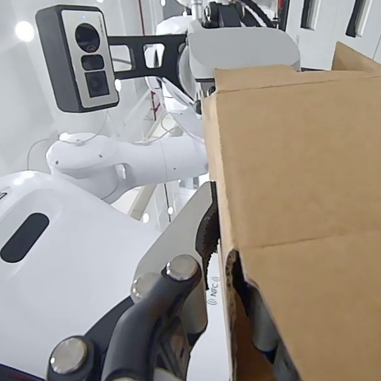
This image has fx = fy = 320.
the depth at the spot at pixel x=105, y=180, in millimeters?
Answer: About 623 mm.
At what distance from the camera does the spot at pixel x=249, y=224 appear, in millimeters?
Answer: About 80 mm from the camera.
Which lies at a shorter distance from the camera: the spot at pixel x=140, y=331 or the spot at pixel x=342, y=36?
Answer: Looks like the spot at pixel x=140, y=331.
the depth at the spot at pixel x=301, y=251, in millimeters?
Answer: 73 mm.
Which is closer to the camera if you compare the spot at pixel x=246, y=29 and the spot at pixel x=12, y=86?
Answer: Pretty sure it's the spot at pixel x=246, y=29.
What's the straight distance from the spot at pixel x=249, y=224 over to the spot at pixel x=342, y=36, in millimeters?
Answer: Roughly 995 mm.
Distance of the spot at pixel x=140, y=331 relative to the spot at pixel x=301, y=251, in millimeters?
Answer: That's roughly 41 mm.
